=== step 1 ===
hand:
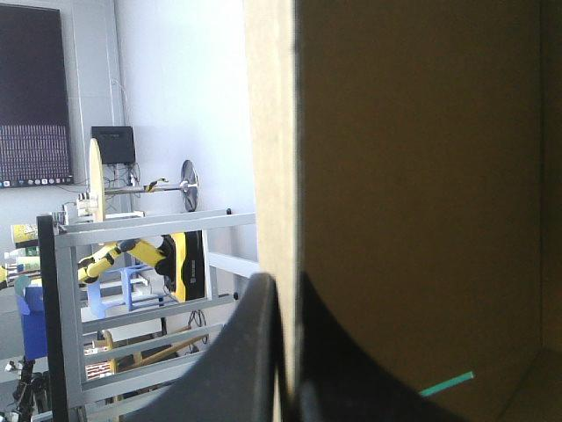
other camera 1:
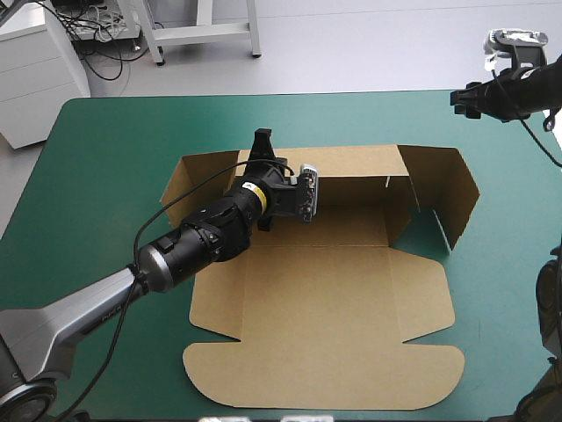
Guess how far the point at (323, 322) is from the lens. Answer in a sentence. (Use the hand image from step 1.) The distance from the camera to the point at (323, 322) is 0.088 meters.
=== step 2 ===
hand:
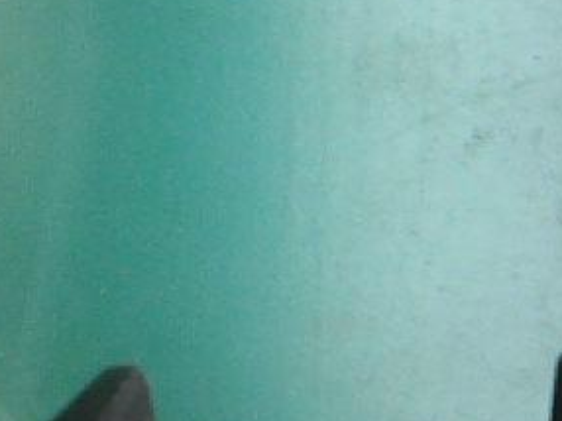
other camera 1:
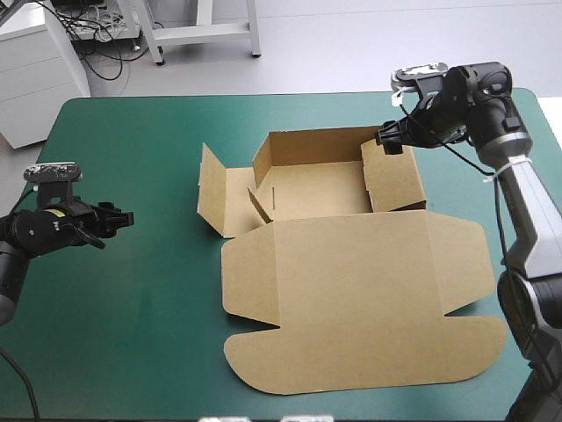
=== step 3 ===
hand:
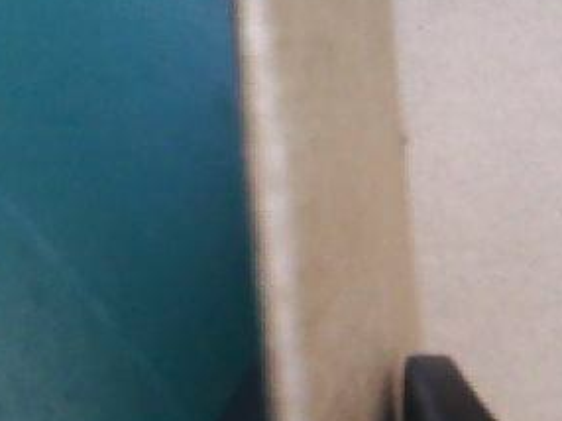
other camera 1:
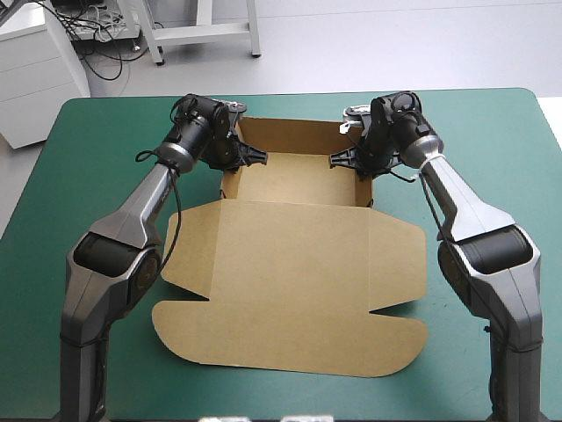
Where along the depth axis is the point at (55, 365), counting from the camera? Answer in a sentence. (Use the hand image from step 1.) From where the picture was taken, the point at (55, 365) is about 1.059 meters away.
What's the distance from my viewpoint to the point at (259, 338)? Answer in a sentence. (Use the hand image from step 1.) The scene depth at the point at (259, 338) is 0.083 meters.
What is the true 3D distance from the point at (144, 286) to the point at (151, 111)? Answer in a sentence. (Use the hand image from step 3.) The 3D distance between the point at (144, 286) and the point at (151, 111) comes to 0.035 meters.
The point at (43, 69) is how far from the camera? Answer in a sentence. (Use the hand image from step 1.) Along the camera's viewing axis, the point at (43, 69) is 4.026 meters out.
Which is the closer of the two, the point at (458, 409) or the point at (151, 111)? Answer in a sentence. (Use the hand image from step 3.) Between the point at (458, 409) and the point at (151, 111), the one closer to the camera is the point at (458, 409).
